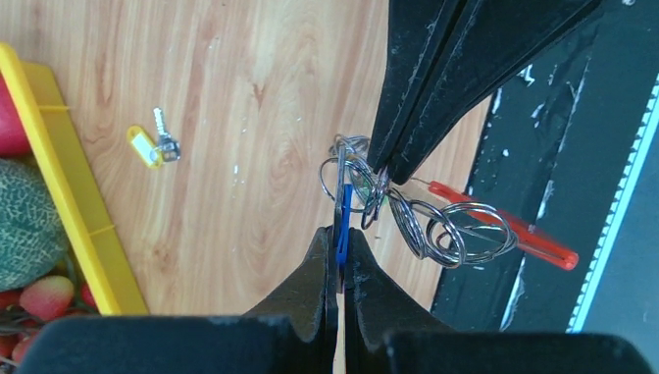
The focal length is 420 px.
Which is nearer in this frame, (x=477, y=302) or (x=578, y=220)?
(x=578, y=220)

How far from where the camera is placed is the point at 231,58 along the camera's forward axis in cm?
39.5

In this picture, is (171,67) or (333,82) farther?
(171,67)

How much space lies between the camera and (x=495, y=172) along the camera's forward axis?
36.4 centimetres

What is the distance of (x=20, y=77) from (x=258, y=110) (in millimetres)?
204

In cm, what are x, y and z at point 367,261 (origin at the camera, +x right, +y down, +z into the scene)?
(1.0, 1.9, 11.0)

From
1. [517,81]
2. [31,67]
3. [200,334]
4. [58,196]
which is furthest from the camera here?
[31,67]

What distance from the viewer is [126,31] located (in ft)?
1.346

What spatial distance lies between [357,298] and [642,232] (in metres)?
0.369

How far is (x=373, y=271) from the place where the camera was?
0.336ft

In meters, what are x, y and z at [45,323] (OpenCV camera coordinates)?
(-0.266, 0.128, 0.405)

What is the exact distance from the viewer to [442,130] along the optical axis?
0.346 feet

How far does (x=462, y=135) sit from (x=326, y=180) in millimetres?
128

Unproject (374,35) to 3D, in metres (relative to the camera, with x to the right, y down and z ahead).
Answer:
(0.039, -0.132, 0.368)

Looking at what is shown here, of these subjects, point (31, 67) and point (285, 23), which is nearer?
point (285, 23)

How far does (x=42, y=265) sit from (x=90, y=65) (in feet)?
0.639

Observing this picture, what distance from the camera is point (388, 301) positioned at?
8.4 centimetres

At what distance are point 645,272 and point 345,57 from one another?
320mm

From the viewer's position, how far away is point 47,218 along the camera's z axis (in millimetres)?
379

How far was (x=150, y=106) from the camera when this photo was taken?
0.418 metres

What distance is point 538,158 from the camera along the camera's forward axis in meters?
0.354

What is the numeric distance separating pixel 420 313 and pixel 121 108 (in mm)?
424

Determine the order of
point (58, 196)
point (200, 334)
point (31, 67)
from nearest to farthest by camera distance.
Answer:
1. point (200, 334)
2. point (58, 196)
3. point (31, 67)
